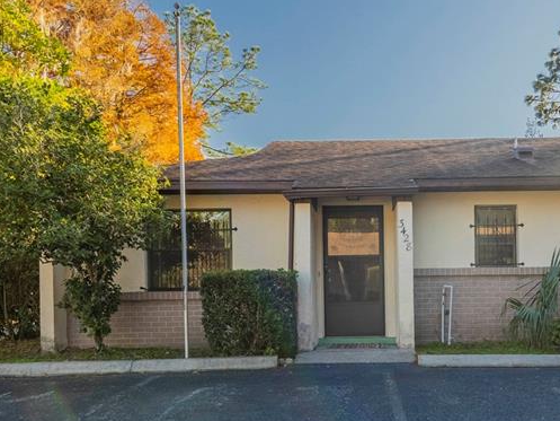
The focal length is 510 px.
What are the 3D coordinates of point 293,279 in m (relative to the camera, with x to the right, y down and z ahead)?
(0.26, 1.12, 8.03)

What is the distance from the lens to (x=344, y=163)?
34.8ft

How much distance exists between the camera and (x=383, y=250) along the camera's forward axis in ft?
30.6

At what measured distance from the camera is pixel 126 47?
1792 cm

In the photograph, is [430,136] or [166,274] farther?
[430,136]

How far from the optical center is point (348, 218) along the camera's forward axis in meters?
9.50

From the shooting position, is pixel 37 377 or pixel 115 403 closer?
pixel 115 403

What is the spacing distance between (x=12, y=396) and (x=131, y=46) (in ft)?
45.6

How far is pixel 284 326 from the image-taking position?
25.4 ft

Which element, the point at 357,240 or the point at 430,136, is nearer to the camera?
the point at 357,240

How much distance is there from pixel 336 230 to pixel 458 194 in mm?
2353

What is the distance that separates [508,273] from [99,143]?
6994 mm

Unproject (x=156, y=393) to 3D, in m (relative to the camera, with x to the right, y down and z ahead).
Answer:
(-1.46, 2.22, 6.13)

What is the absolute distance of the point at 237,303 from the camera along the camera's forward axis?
25.3ft

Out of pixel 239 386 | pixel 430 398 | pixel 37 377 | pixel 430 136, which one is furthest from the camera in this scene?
pixel 430 136

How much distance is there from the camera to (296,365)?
7406 mm

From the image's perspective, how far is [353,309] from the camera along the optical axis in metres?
9.21

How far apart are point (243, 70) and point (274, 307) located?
15896 millimetres

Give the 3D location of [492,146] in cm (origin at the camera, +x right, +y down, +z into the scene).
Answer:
(486, -142, 1131)

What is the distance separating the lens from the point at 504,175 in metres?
8.84

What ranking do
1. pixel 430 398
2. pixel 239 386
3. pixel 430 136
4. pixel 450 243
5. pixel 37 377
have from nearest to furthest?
pixel 430 398 < pixel 239 386 < pixel 37 377 < pixel 450 243 < pixel 430 136

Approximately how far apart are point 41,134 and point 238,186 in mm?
3017

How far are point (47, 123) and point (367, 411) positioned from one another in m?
5.96
